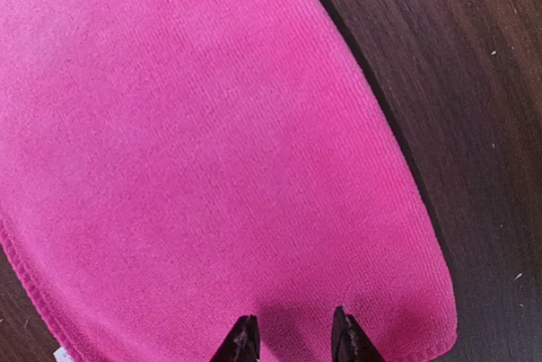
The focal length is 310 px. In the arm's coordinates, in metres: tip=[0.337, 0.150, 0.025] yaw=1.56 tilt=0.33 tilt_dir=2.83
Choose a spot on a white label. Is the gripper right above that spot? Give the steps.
White label: pixel (63, 357)
Where the gripper would land: (293, 313)
Offset right in the image ~ -0.116 m
Offset up in the image ~ -0.039 m
Image right, in the arm's axes = (cos(yaw), sin(yaw)) = (cos(1.56), sin(1.56)) = (0.011, 1.000)
Image up, in the arm's axes = (-sin(yaw), cos(yaw)) = (-1.000, 0.011)
Move = offset right * image right + offset up * image up = -0.116 * (0.011, 1.000) + (-0.039) * (-1.000, 0.011) = (0.038, -0.116) m
Goal = tip + move = (0.337, 0.150) + (0.038, -0.116) = (0.375, 0.034) m
Distance to move = sqrt(0.038**2 + (-0.116)**2) = 0.122 m
Lined up (within 0.02 m)? 0.122 >= 0.02, so no
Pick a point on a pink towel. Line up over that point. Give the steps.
Pink towel: pixel (204, 172)
Where the gripper would land: (293, 313)
Offset right in the image ~ -0.028 m
Offset up in the image ~ 0.053 m
Image right, in the arm's axes = (cos(yaw), sin(yaw)) = (cos(1.56), sin(1.56)) = (0.011, 1.000)
Image up, in the arm's axes = (-sin(yaw), cos(yaw)) = (-1.000, 0.011)
Move = offset right * image right + offset up * image up = -0.028 * (0.011, 1.000) + 0.053 * (-1.000, 0.011) = (-0.053, -0.027) m
Goal = tip + move = (0.337, 0.150) + (-0.053, -0.027) = (0.284, 0.123) m
Distance to move = sqrt((-0.053)**2 + (-0.027)**2) = 0.059 m
Lined up before moving (within 0.02 m)? 0.059 >= 0.02, so no
